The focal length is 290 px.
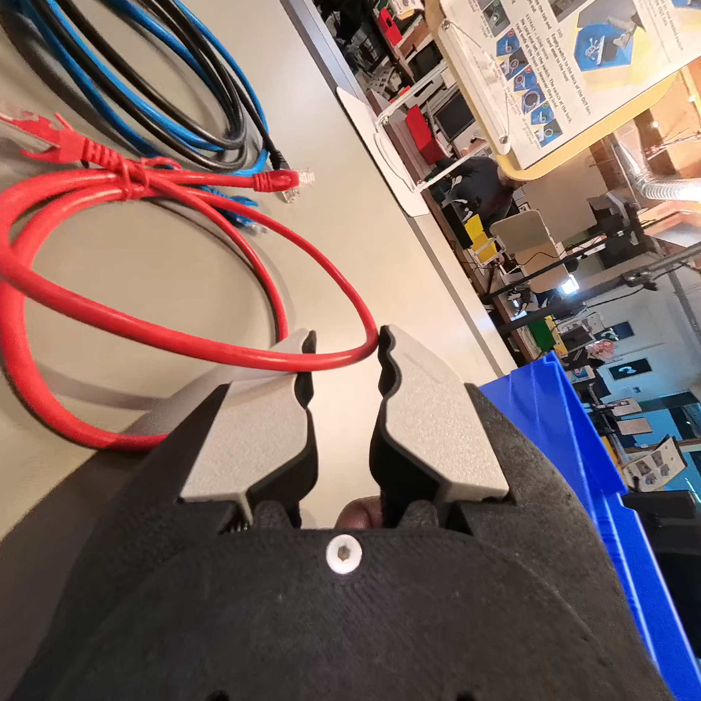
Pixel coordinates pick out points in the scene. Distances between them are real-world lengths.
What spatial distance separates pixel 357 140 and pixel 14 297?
47.3 cm

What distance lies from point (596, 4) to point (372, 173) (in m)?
0.375

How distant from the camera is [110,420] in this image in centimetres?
10.7

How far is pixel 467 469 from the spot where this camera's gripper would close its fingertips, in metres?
0.089

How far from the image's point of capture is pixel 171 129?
0.158 meters

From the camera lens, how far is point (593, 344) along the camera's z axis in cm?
343.2

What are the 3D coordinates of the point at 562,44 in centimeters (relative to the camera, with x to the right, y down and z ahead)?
(30.6, -44.1, 42.3)

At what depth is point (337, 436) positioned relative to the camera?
0.185m

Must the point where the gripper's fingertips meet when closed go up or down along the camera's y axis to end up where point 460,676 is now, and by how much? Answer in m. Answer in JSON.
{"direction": "down", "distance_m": 0.051}

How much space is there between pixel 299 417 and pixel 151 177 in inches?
5.58

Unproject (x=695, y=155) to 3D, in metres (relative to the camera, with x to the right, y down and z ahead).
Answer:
(4.973, -2.814, 4.242)

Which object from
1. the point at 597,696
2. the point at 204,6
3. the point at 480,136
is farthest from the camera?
the point at 480,136

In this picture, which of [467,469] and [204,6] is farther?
[204,6]

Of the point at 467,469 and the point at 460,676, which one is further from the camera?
the point at 467,469

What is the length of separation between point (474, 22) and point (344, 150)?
313mm

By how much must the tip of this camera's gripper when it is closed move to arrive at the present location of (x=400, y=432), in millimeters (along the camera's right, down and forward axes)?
(14, 30, -68)

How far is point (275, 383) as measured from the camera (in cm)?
9.4

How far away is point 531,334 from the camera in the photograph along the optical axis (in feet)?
6.630

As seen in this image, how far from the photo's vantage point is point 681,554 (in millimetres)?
1264

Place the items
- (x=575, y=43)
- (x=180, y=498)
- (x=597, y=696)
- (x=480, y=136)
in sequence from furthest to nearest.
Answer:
1. (x=480, y=136)
2. (x=575, y=43)
3. (x=180, y=498)
4. (x=597, y=696)

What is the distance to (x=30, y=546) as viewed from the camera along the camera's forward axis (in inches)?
3.26

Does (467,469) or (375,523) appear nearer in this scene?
(467,469)

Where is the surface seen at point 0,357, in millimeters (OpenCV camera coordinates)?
(-109, 2, 91)

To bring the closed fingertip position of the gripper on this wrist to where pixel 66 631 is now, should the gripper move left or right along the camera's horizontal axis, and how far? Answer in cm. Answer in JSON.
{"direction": "left", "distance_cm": 4.2}

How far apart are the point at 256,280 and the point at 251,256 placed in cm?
1.5

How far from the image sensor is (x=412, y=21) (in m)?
4.640
